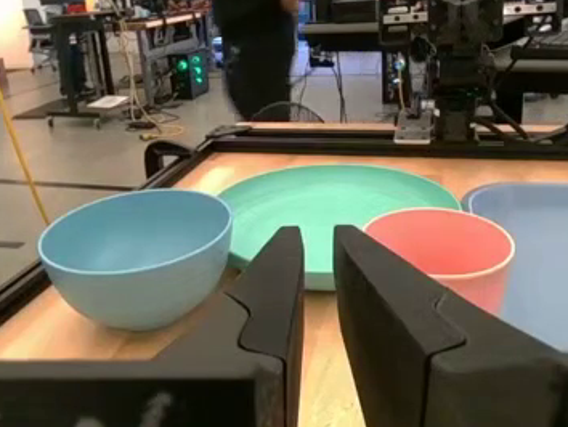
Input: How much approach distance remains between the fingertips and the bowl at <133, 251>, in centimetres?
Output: 31.0 cm
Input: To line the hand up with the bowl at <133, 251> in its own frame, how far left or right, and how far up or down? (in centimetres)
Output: 12.8 cm to the left, 18.8 cm down
